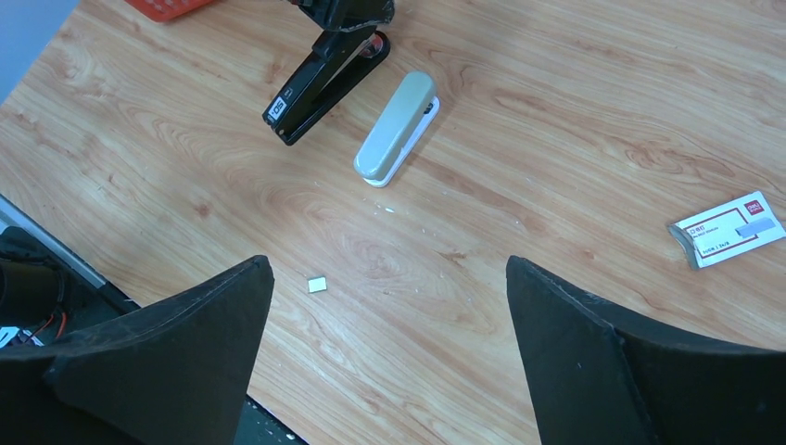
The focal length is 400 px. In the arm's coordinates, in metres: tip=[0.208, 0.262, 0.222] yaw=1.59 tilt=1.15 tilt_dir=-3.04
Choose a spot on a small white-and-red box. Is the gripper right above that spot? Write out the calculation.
Small white-and-red box: at (728, 230)
Where the gripper would land: (430, 303)
Offset right in the picture ≈ 0.234 m
Offset up in the picture ≈ 0.050 m
Picture right, in the arm's axes = (cos(yaw), sin(yaw)) = (cos(1.59), sin(1.59)) = (-0.019, 1.000)
Picture up, in the arm's axes = (-sin(yaw), cos(yaw)) = (-1.000, -0.019)
Move = offset right × picture right + offset up × picture up = 0.234 × (-0.019, 1.000) + 0.050 × (-1.000, -0.019) = (-0.054, 0.233) m
Goal = tip + move = (0.208, 0.262) + (-0.054, 0.233) = (0.154, 0.495) m
Length of the move = √((-0.054)² + 0.233²) = 0.239 m
Lined up (within 0.02 m)? 0.239 ≥ 0.02, so no
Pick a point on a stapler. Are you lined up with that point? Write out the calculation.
Stapler: at (397, 130)
Where the gripper would land: (430, 303)
Offset right in the picture ≈ -0.019 m
Offset up in the picture ≈ 0.143 m
Picture right, in the arm's axes = (cos(yaw), sin(yaw)) = (cos(1.59), sin(1.59)) = (-0.019, 1.000)
Picture up, in the arm's axes = (-sin(yaw), cos(yaw)) = (-1.000, -0.019)
Move = offset right × picture right + offset up × picture up = -0.019 × (-0.019, 1.000) + 0.143 × (-1.000, -0.019) = (-0.143, -0.022) m
Goal = tip + move = (0.208, 0.262) + (-0.143, -0.022) = (0.065, 0.240) m
Length of the move = √((-0.143)² + (-0.022)²) = 0.145 m
Lined up (within 0.02 m)? 0.145 ≥ 0.02, so no
